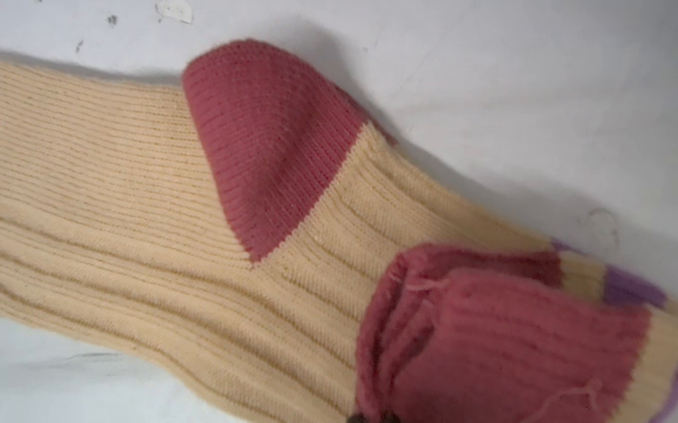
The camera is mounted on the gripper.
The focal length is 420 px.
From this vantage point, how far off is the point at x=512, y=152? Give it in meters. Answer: The estimated depth of the point at x=512, y=152 from the camera is 0.107 m.
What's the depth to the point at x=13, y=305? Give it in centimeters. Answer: The depth of the point at x=13, y=305 is 14.5 cm.
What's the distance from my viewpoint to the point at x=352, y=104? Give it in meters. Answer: In this image, the depth of the point at x=352, y=104 is roughly 0.112 m.
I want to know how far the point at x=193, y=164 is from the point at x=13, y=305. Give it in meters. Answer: The 3D distance between the point at x=193, y=164 and the point at x=13, y=305 comes to 0.080 m.
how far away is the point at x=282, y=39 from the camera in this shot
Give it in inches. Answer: Looking through the camera, the point at x=282, y=39 is about 4.8 in away.
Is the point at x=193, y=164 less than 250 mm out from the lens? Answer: Yes.
